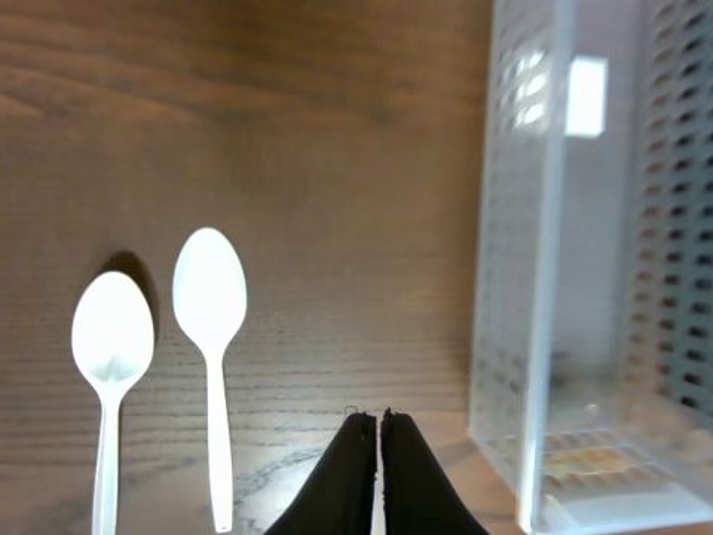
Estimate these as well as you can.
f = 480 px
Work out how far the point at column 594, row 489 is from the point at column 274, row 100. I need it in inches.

10.4 inches

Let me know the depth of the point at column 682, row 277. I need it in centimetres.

25.7 centimetres

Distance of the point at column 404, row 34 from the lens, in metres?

0.271 metres

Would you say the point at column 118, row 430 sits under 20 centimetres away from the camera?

no

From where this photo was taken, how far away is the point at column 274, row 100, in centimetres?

25.9 centimetres

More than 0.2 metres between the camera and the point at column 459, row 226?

yes

